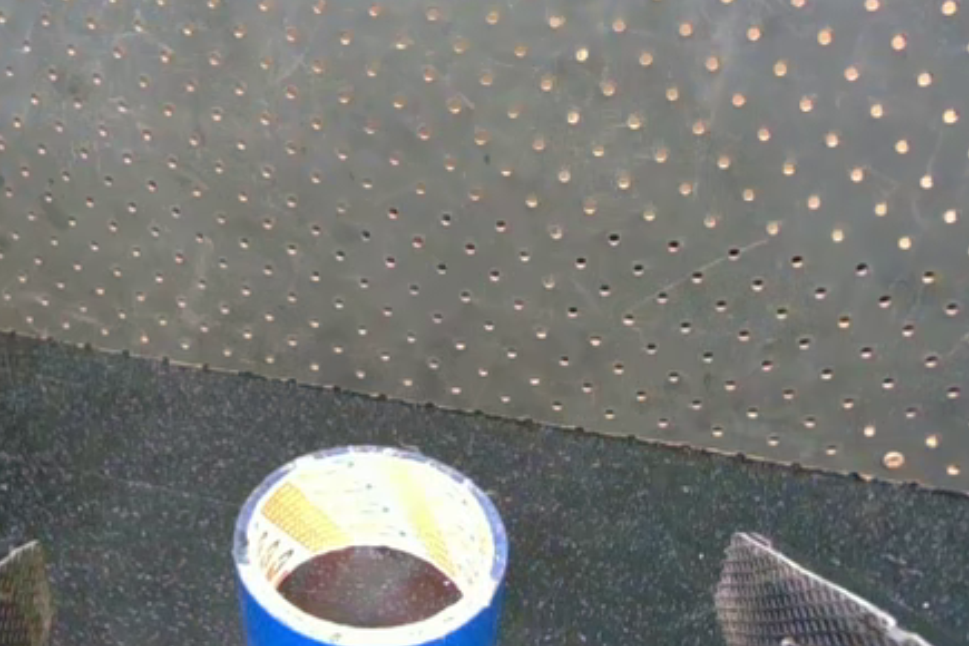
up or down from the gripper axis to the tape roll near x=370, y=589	down
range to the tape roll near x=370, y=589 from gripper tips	199 mm
